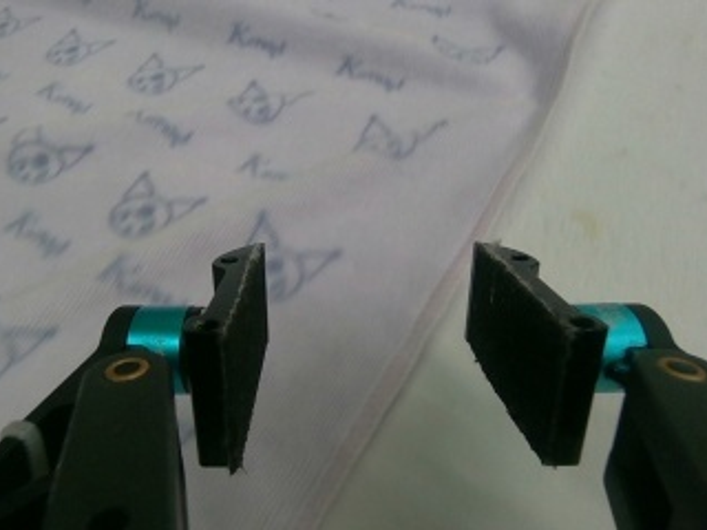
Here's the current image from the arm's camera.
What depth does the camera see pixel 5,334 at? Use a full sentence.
Pixel 5,334 appears at a camera distance of 13.2 cm.
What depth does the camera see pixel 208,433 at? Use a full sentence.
Pixel 208,433 appears at a camera distance of 7.0 cm.
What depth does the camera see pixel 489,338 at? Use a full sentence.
Pixel 489,338 appears at a camera distance of 9.1 cm.
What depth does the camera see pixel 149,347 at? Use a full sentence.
Pixel 149,347 appears at a camera distance of 7.4 cm.
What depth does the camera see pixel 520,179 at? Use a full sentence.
Pixel 520,179 appears at a camera distance of 15.7 cm.
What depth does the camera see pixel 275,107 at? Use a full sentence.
Pixel 275,107 appears at a camera distance of 18.3 cm.
